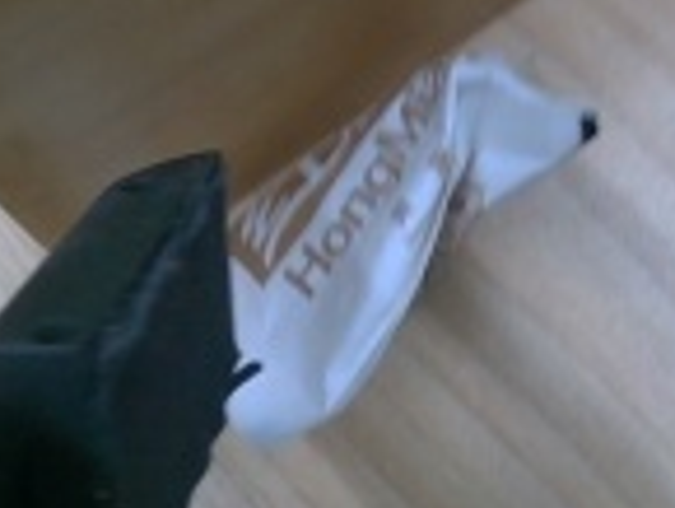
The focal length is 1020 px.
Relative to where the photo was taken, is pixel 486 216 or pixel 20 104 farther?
pixel 486 216

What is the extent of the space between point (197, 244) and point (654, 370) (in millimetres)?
76

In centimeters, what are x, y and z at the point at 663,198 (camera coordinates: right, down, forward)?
(4.7, -0.8, 14.3)

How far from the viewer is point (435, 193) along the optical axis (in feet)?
0.386

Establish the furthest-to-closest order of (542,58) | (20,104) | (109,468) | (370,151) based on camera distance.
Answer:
(542,58) > (370,151) > (20,104) > (109,468)

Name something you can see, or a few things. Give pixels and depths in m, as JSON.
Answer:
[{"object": "white tea sachet", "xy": [379, 235], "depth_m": 0.120}]

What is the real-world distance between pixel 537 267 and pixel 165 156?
5.3cm

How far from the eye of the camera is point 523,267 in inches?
5.59

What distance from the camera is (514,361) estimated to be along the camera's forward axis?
0.452ft

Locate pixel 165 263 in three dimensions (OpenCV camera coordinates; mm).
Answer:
(-13, 1, 78)

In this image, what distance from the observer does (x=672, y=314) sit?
0.138 meters

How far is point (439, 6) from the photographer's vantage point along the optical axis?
0.460ft

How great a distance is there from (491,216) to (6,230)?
2.73 inches

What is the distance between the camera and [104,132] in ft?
0.372

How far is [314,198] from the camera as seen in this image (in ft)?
0.427

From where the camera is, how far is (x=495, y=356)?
0.138 metres

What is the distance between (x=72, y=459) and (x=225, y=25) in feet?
0.192

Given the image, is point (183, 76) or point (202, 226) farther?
point (183, 76)
